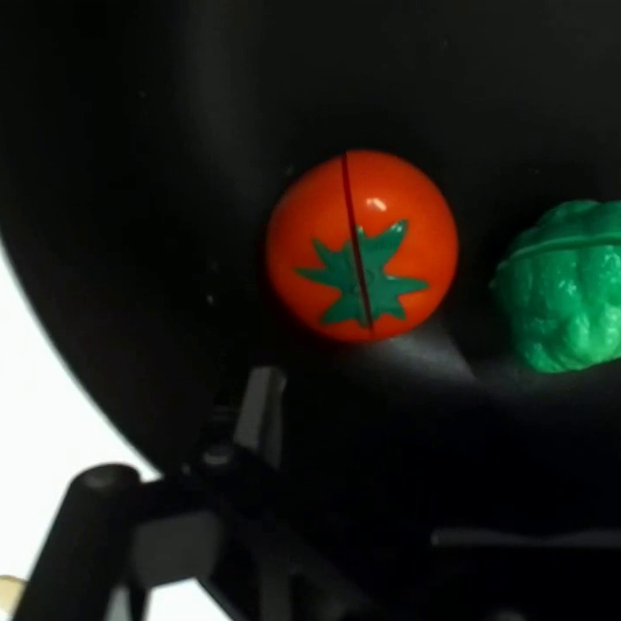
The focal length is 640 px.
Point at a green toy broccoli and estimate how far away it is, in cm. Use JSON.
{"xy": [590, 292], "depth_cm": 18.2}
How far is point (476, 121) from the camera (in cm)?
20.7
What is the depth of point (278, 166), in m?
0.217
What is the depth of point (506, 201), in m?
0.217
